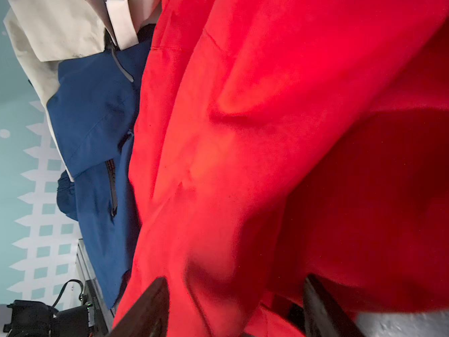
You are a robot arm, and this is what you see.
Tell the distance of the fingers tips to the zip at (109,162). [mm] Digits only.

368

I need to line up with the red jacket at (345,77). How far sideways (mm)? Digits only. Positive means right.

31

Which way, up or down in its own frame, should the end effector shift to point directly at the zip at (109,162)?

down

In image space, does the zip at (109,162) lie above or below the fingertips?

above

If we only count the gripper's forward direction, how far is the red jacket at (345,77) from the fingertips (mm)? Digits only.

7

